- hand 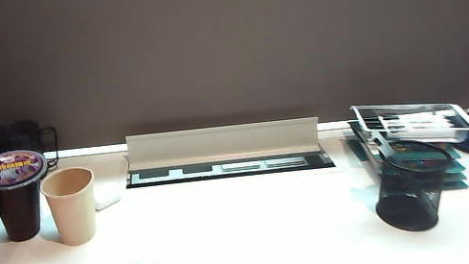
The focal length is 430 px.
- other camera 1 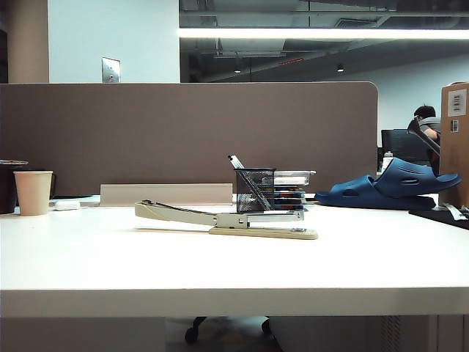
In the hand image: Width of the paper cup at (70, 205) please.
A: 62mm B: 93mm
A
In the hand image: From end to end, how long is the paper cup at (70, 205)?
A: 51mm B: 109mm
B
